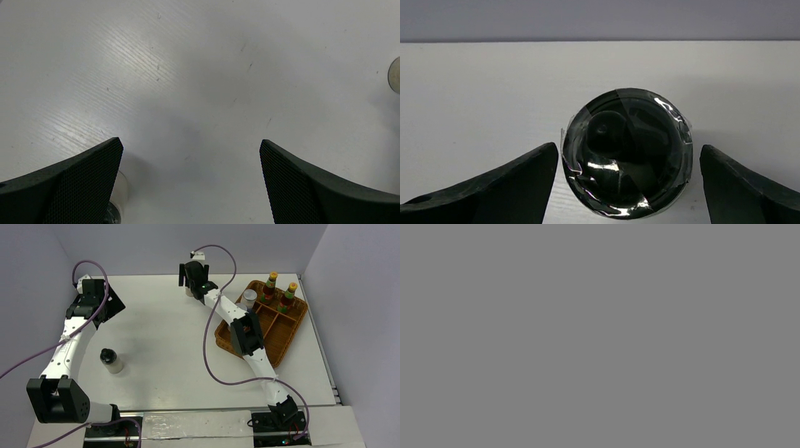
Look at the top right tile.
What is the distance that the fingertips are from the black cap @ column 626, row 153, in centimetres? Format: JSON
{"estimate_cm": 3.5}

